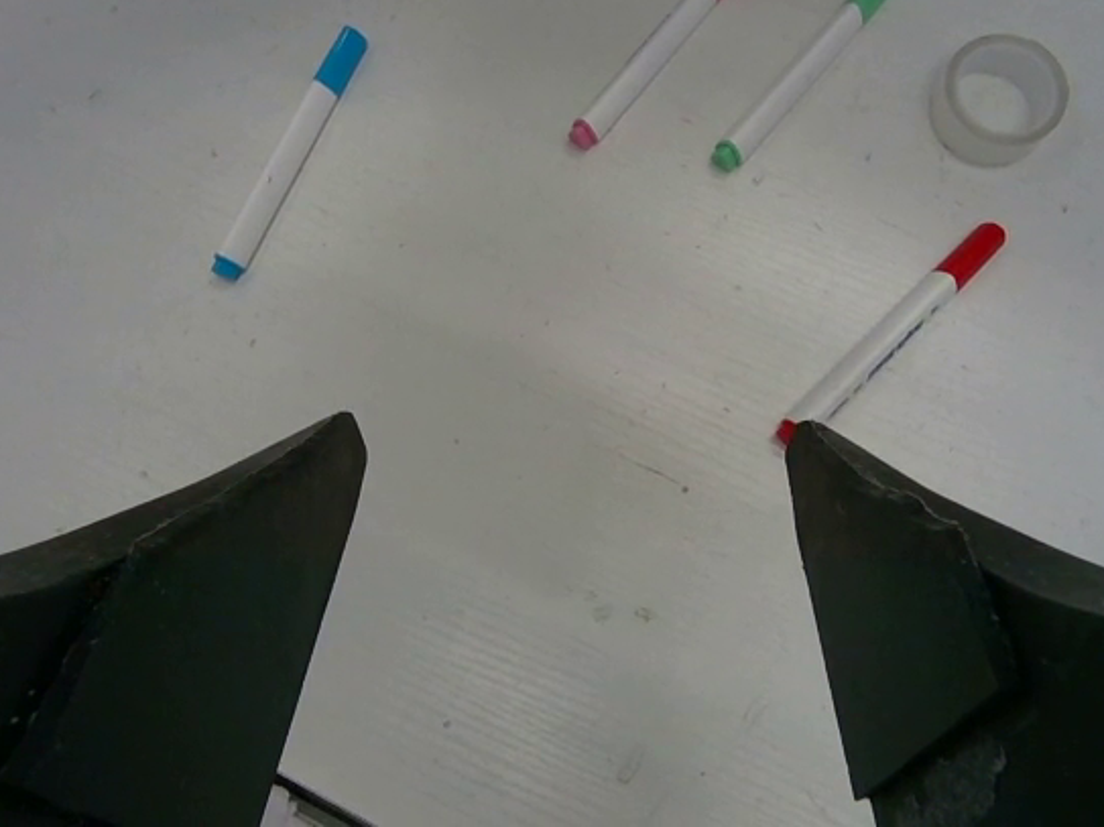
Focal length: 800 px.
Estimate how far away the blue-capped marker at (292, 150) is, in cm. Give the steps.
Real span: about 12.3 cm
Opposite edges: (222, 277), (359, 32)
Span in pixels = sqrt((359 - 222)^2 + (277 - 32)^2) = 281 px
Distance = focal length * real span / span in pixels = 800 * 12.3 / 281 = 35.0 cm
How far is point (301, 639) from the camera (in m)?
0.12
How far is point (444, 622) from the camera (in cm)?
29.6
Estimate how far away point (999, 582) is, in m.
0.08
